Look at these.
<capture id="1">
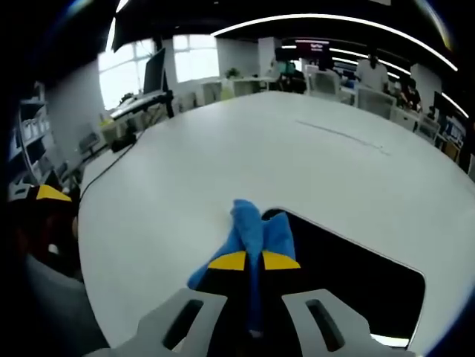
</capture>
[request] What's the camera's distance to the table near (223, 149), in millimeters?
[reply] Approx. 293 millimeters
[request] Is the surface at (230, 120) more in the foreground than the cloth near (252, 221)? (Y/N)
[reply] N
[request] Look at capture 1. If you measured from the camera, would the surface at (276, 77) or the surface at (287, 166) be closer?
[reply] The surface at (287, 166)
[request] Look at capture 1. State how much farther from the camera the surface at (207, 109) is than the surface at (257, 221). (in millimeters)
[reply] Approx. 471 millimeters
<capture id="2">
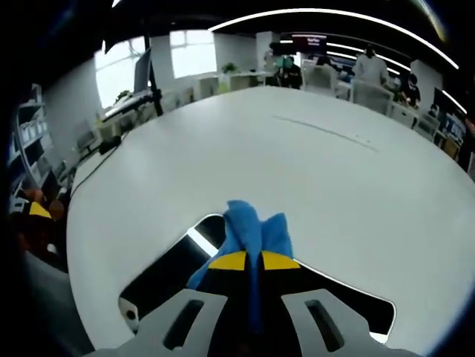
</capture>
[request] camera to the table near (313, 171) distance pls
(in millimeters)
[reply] Approx. 217 millimeters
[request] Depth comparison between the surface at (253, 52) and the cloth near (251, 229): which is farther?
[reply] The surface at (253, 52)
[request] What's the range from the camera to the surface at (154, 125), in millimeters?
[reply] Approx. 460 millimeters
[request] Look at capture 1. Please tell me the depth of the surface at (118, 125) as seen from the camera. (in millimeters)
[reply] Approx. 1315 millimeters
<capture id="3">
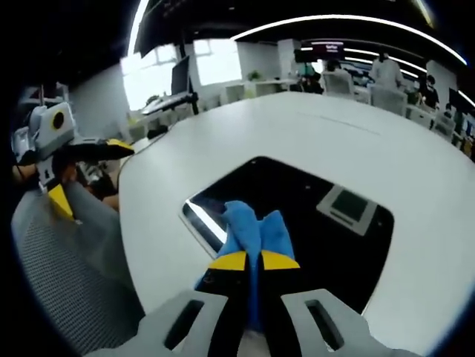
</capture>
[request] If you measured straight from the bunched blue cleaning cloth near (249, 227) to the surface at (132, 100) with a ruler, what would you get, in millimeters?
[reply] Approx. 4711 millimeters
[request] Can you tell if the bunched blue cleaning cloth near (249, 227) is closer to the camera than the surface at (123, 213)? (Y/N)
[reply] Y
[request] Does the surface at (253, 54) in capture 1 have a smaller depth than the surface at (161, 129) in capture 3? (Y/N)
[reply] N
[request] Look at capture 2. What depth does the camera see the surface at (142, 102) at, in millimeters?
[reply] Approx. 568 millimeters
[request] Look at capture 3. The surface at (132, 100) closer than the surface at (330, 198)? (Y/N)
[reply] N
